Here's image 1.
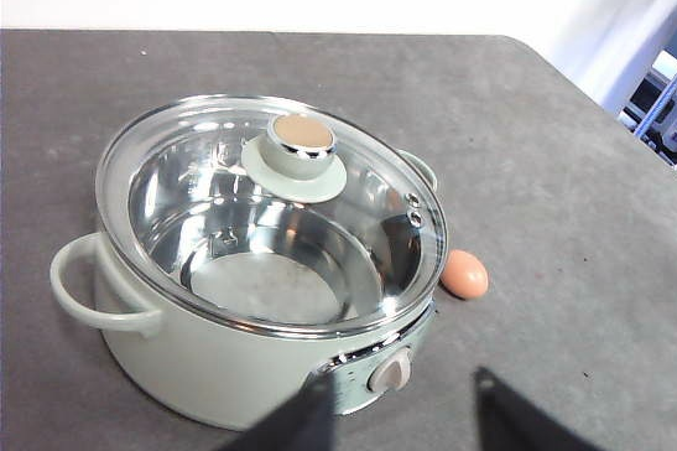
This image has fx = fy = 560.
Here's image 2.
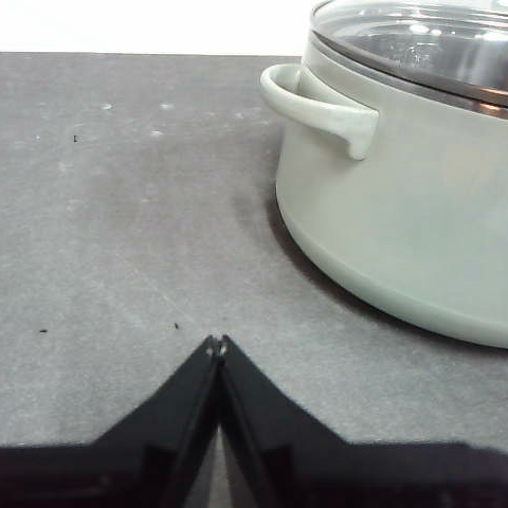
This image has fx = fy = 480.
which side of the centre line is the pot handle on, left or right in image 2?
right
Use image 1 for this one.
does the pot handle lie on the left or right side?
left
